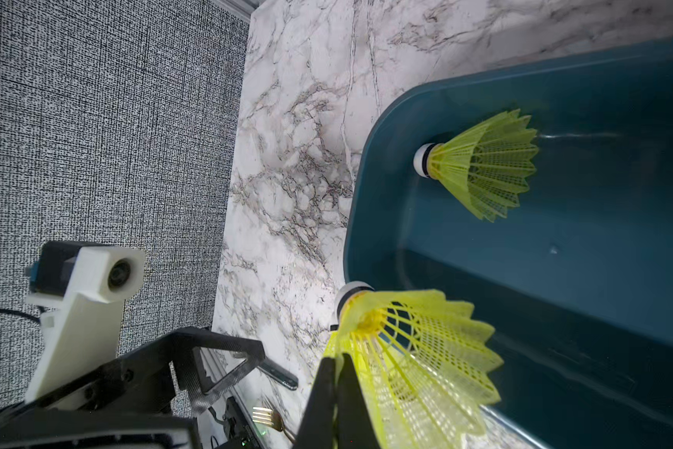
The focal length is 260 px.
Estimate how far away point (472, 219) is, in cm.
20.3
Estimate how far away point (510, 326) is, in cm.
18.1
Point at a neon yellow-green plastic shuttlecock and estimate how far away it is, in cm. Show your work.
Location: (481, 165)
Endpoints: (467, 129), (503, 217)
Span in pixels = √((503 - 467)² + (217 - 129)²) = 95 px
Actual span ≈ 6.5 cm
Distance = focal length · actual span / span in pixels = 260 · 6.5 / 95 = 17.8 cm
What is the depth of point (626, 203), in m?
0.144
